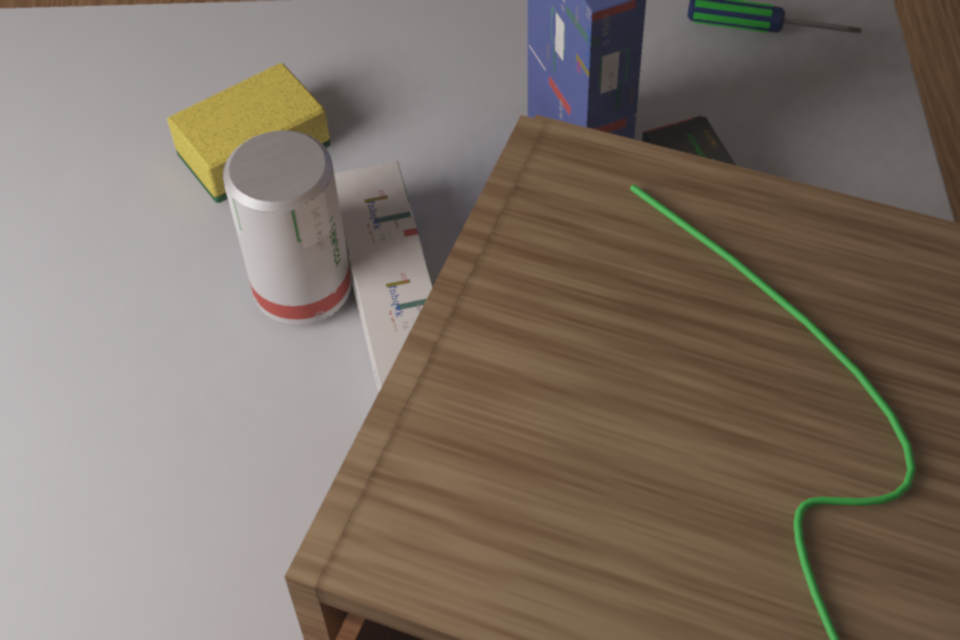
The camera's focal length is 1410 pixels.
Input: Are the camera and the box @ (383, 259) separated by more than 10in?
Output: Yes.
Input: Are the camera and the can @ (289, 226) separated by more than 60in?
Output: No.
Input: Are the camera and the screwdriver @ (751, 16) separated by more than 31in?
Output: Yes.
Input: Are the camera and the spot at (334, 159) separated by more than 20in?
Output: Yes.
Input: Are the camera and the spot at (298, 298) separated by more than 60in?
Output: No.
